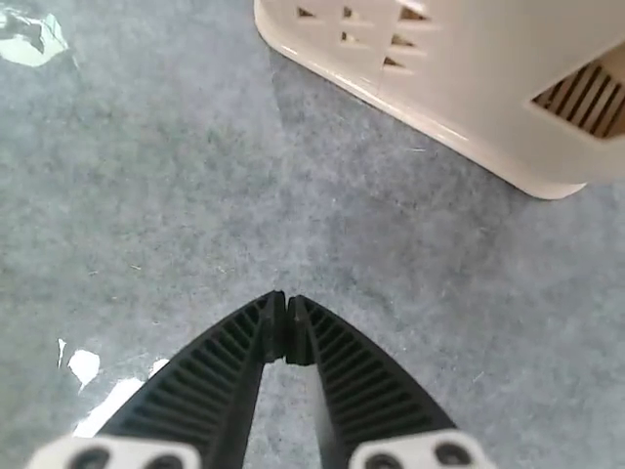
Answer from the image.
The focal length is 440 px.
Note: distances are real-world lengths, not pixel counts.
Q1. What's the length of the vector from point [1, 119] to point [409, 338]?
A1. 7.1 in

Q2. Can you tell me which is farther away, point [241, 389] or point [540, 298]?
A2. Point [540, 298]

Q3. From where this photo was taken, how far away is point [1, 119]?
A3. 6.7 in

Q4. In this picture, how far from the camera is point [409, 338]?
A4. 6.7 in

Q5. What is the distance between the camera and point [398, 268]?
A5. 6.7 in

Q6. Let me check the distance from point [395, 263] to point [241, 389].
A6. 3.6 in

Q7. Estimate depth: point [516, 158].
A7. 6.2 in

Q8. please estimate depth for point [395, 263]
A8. 6.7 in

